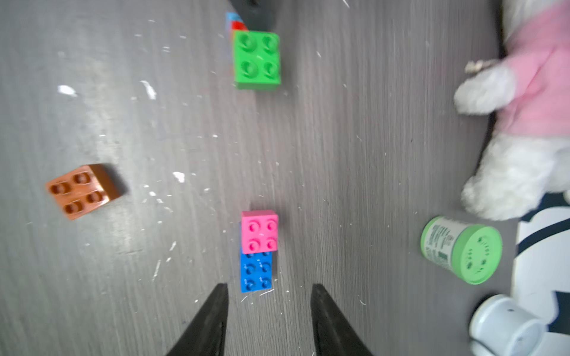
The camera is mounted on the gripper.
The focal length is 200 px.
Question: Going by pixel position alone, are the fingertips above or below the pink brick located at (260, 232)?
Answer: below

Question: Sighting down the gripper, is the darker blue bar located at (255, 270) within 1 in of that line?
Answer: no

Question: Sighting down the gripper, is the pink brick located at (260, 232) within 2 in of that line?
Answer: yes

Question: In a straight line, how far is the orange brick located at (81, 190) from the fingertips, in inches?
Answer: 6.7 in

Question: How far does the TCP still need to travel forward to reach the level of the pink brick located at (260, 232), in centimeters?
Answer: 7.6 cm

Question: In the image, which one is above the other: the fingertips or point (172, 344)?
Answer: the fingertips

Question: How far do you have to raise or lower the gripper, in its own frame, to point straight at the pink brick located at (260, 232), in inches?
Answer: down 1.2 in

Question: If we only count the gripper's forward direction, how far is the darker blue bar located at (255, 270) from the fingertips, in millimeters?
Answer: 72 mm

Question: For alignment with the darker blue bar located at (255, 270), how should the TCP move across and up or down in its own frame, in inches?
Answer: left 0.9 in, down 2.8 in

